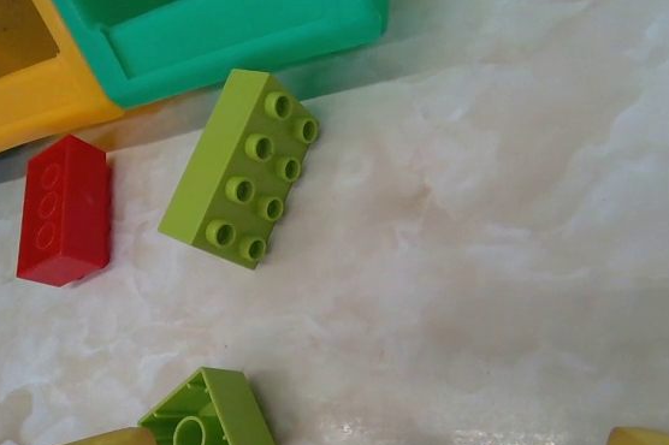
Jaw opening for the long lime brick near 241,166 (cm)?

The long lime brick near 241,166: about 3.6 cm.

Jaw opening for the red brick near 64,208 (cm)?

The red brick near 64,208: about 3.9 cm.

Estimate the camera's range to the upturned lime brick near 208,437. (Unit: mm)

141 mm from the camera.

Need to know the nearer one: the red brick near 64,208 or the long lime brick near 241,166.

It looks like the long lime brick is nearer.

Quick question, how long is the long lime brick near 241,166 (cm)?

Looks like 6.2 cm.

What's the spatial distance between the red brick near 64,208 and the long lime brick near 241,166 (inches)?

Best guess: 4.0 in.

